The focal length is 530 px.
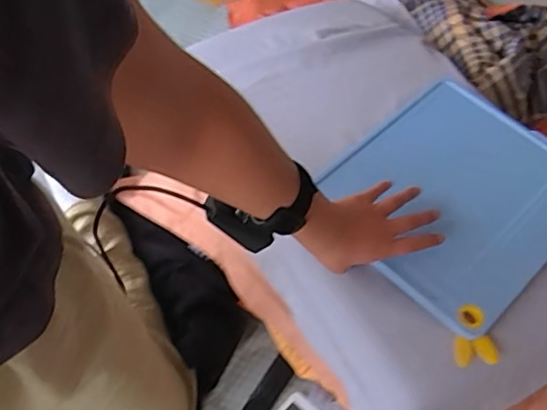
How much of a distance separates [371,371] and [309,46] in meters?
0.495

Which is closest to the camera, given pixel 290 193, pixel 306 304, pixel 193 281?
pixel 290 193

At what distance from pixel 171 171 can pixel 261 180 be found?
6.9cm

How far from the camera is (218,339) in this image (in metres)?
0.788

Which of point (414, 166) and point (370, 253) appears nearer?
point (370, 253)

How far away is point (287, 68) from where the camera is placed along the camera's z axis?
0.790m

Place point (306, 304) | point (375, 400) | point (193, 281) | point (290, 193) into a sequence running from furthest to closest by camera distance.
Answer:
1. point (193, 281)
2. point (306, 304)
3. point (375, 400)
4. point (290, 193)

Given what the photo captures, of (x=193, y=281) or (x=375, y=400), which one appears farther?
(x=193, y=281)

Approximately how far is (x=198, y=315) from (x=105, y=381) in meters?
0.254

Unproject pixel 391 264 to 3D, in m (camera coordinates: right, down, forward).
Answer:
(0.131, 0.070, 0.580)

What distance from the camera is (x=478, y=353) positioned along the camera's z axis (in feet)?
1.744

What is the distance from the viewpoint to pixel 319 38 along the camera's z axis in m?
0.830

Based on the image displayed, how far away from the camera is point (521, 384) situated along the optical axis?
570 mm

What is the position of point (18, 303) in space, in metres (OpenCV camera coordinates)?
(-0.197, 0.079, 0.405)

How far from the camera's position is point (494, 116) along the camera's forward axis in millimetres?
704

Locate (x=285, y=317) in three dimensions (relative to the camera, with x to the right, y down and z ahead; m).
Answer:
(0.016, 0.152, 0.681)

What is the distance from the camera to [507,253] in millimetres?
585

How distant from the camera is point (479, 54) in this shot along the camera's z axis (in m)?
0.884

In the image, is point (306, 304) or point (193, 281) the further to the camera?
point (193, 281)

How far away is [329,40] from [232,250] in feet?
1.139

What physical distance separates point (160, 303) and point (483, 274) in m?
0.468

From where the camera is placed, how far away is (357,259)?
54.7cm

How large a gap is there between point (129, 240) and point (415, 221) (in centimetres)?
47.2
